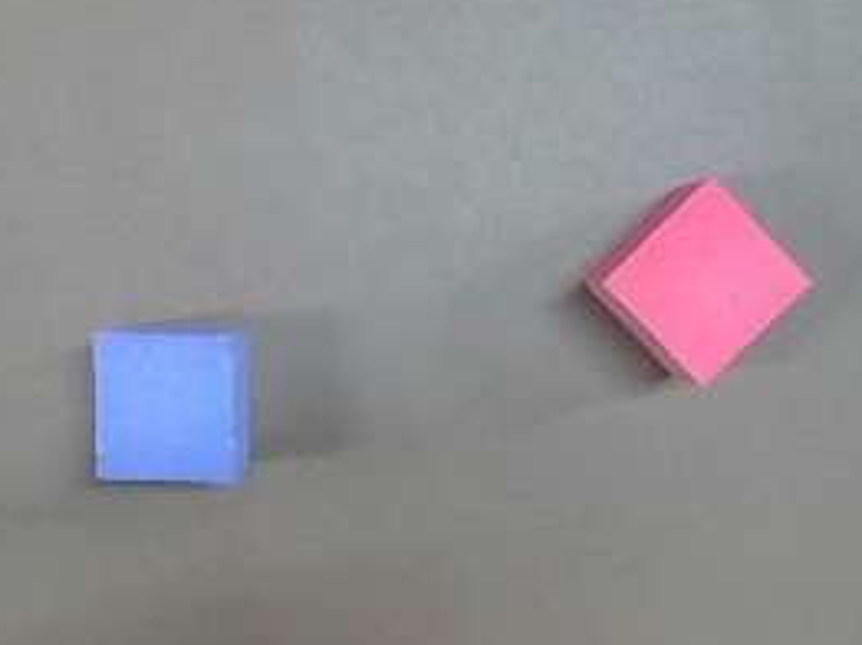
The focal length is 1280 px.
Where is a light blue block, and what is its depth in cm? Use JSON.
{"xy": [169, 386], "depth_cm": 53.4}
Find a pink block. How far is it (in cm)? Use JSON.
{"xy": [695, 278], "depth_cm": 51.0}
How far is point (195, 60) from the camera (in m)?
0.562
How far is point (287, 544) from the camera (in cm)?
59.2
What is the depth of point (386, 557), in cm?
59.0
